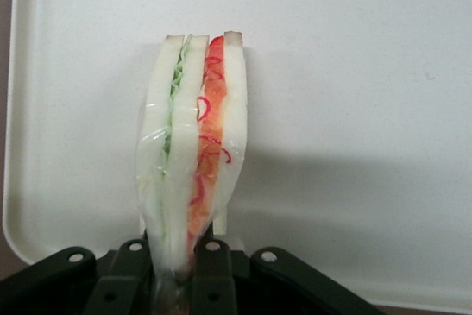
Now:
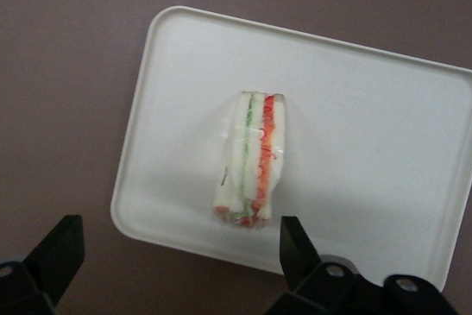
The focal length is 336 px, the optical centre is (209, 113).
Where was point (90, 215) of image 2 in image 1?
out of view
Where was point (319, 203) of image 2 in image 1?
[339, 174]
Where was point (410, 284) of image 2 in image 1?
on the gripper
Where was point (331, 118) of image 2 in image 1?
[345, 32]
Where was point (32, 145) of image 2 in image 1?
out of view
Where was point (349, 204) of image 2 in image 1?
[388, 171]
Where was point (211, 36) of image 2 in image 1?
out of view
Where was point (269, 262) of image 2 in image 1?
hidden
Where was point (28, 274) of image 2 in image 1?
on the gripper
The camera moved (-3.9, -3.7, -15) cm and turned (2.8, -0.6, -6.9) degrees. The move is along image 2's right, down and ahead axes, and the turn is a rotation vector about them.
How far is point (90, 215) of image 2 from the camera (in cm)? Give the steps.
In image 1: out of view, so can't triangulate
Estimated depth ≈ 39.1 cm
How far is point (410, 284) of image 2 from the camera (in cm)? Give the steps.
In image 1: it moves with the camera, so can't triangulate
Estimated depth ≈ 9.4 cm
